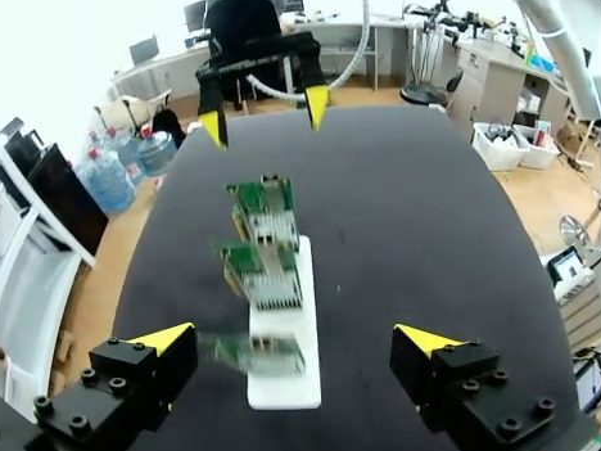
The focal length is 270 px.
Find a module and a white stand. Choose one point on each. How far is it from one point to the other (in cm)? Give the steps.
Module: pixel (258, 269), depth ≈ 23.2 cm
White stand: pixel (298, 391), depth ≈ 25.7 cm
Offset across the image ≈ 14.6 cm
Depth offset = 25.7 - 23.2 = 2.5 cm
Distance = sqrt(offset across the image^2 + depth offset^2) = sqrt(14.6^2 + 2.5^2) = 14.8 cm
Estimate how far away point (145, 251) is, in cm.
41.0
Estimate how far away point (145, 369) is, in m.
0.061
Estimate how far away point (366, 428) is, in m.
0.222
